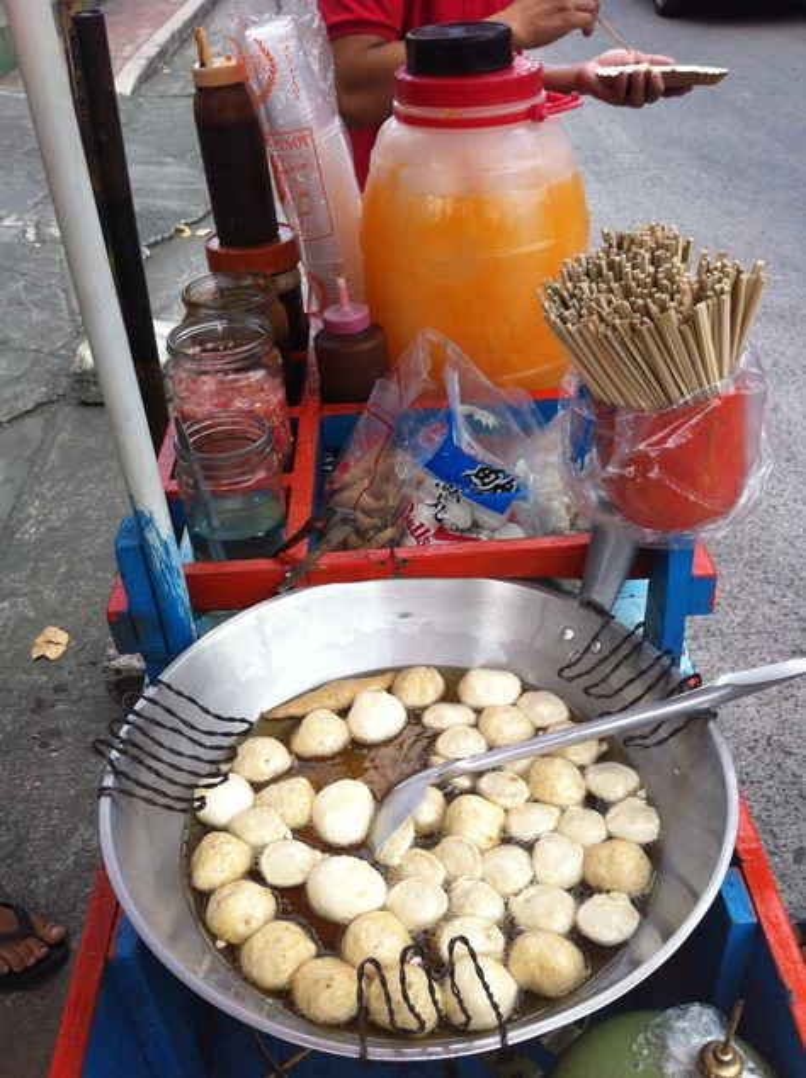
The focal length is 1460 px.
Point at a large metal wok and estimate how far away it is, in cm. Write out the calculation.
Position in the image: (386, 641)
Opposite edges: (101, 805), (728, 769)
Apparent span = √((728 − 101)² + (805 − 769)²) = 628 px
True span ≈ 48.5 cm
Depth = focal length × true span ÷ apparent span = 1460 × 48.5 ÷ 628 = 112.8 cm
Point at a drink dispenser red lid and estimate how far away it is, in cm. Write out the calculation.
Position in the image: (470, 79)
Opposite edges: (398, 70), (577, 96)
Apparent span = √((577 − 398)² + (96 − 70)²) = 181 px
True span ≈ 15.4 cm
Depth = focal length × true span ÷ apparent span = 1460 × 15.4 ÷ 181 = 124.2 cm
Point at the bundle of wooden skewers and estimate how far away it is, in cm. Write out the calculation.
Position in the image: (652, 317)
Opposite edges: (546, 317), (752, 318)
Apparent span = √((752 − 546)² + (318 − 317)²) = 206 px
True span ≈ 14.8 cm
Depth = focal length × true span ÷ apparent span = 1460 × 14.8 ÷ 206 = 104.9 cm
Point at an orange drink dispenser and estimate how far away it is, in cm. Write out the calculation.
Position in the image: (471, 203)
Opposite edges: (465, 22), (492, 380)
Apparent span = √((492 − 465)² + (380 − 22)²) = 359 px
True span ≈ 31.6 cm
Depth = focal length × true span ÷ apparent span = 1460 × 31.6 ÷ 359 = 128.5 cm
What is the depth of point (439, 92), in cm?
124.5
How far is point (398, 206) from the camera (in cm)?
129.2
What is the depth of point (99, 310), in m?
0.99
